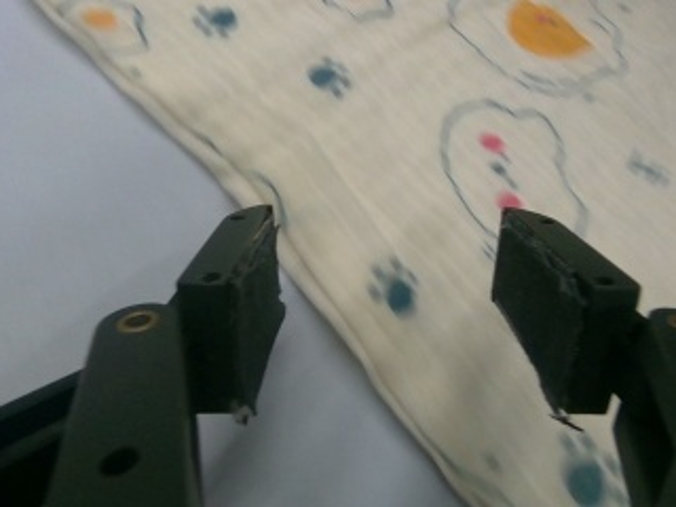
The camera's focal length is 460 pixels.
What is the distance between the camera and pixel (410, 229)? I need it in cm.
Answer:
Approx. 13.8cm.
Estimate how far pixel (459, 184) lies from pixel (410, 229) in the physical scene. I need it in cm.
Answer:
Approx. 2.5cm.
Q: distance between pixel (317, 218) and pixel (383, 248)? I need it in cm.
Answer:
Approx. 2.1cm.
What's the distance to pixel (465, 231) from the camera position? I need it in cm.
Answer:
Approx. 14.0cm.
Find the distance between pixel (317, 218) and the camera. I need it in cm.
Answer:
Approx. 13.5cm.
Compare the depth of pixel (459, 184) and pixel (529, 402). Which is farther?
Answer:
Pixel (459, 184).
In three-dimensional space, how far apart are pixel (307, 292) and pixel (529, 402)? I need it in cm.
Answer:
Approx. 6.5cm.
